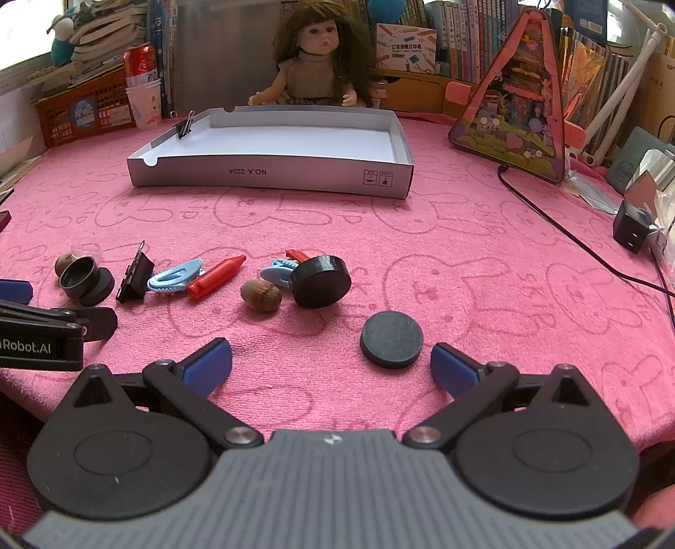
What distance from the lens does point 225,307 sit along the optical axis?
0.18 m

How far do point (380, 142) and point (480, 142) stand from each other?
0.15m

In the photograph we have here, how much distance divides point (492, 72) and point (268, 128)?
343 mm

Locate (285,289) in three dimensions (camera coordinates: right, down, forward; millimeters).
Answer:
(-30, 12, 194)

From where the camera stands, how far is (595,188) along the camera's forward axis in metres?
0.39

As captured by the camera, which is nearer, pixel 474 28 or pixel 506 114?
pixel 506 114

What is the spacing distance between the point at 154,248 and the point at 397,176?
0.22m

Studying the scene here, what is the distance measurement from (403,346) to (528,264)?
0.15 m

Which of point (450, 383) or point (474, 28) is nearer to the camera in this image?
point (450, 383)

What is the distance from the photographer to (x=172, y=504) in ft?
0.12

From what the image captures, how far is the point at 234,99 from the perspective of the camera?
0.55m

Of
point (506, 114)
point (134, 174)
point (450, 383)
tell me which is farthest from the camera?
point (506, 114)

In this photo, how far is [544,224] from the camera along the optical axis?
10.87 inches

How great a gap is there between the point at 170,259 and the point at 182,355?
8.7 cm

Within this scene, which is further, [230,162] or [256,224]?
[230,162]

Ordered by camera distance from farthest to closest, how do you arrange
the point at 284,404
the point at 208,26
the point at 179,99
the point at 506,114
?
the point at 179,99 > the point at 208,26 > the point at 506,114 > the point at 284,404

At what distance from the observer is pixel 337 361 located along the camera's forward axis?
6.20 inches

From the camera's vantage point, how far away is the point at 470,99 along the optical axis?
37.1 centimetres

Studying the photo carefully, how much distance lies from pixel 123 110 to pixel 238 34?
304mm

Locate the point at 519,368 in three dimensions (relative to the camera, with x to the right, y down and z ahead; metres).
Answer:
(0.106, 0.057, 0.152)

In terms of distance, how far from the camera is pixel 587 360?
15.1 centimetres

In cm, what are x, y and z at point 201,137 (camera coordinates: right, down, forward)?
(-20.4, -20.2, 42.0)

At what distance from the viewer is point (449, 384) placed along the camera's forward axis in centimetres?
11.8
